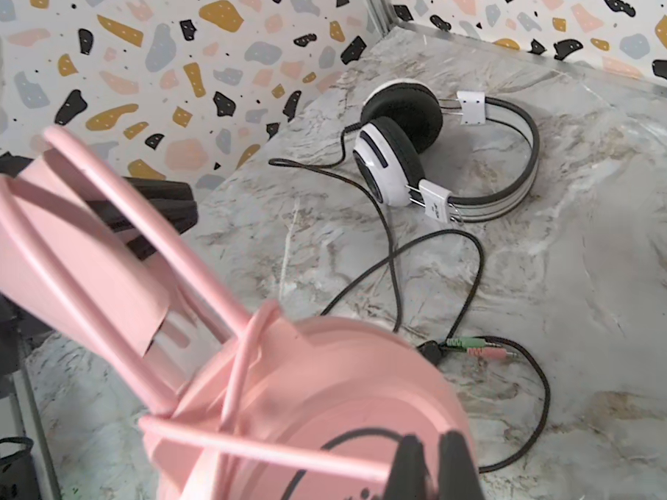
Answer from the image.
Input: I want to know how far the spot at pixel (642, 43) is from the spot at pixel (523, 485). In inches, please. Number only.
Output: 18.6
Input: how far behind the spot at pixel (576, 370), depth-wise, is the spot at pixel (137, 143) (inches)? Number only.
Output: 15.3
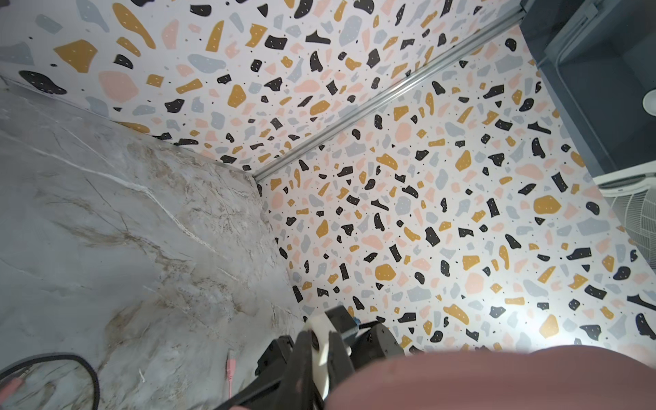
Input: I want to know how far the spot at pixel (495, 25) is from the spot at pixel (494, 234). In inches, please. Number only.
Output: 22.5
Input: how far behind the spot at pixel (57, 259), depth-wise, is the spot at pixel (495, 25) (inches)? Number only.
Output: 15.1
